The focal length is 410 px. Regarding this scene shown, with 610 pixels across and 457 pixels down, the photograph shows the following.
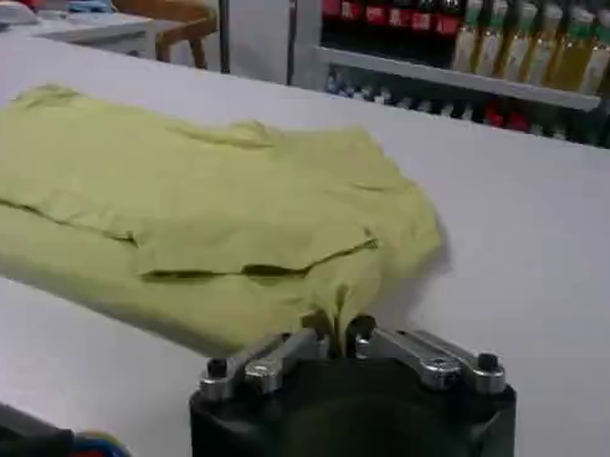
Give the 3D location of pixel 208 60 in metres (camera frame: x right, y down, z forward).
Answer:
(-0.497, -0.869, 2.169)

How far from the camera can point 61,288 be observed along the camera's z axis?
266 mm

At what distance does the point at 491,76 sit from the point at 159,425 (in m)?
1.31

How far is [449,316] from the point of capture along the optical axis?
266 millimetres

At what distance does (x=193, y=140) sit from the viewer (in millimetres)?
474

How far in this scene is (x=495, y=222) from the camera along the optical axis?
14.62 inches

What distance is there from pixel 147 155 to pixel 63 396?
0.922 ft

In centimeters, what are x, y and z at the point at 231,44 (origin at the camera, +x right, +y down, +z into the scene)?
(-36.1, -91.6, 208.0)

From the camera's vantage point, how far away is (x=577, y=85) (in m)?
1.14

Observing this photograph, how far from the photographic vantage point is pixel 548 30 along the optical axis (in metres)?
1.11

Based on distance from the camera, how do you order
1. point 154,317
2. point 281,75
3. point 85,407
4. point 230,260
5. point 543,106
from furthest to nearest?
1. point 281,75
2. point 543,106
3. point 230,260
4. point 154,317
5. point 85,407

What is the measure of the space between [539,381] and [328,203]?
218 mm

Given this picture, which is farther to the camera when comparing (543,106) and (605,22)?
(543,106)

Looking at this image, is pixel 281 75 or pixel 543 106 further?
pixel 281 75

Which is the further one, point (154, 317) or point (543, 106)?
point (543, 106)

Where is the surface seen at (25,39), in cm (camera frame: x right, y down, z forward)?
(-54.1, -36.7, 83.2)

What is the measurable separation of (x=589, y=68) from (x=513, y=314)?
1180 millimetres

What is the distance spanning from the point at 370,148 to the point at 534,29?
99.4 centimetres

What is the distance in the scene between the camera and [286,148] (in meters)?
0.46

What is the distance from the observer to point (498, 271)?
30.9 cm

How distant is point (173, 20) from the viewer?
6.020ft

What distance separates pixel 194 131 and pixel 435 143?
301mm

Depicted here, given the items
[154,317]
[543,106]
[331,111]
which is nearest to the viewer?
[154,317]
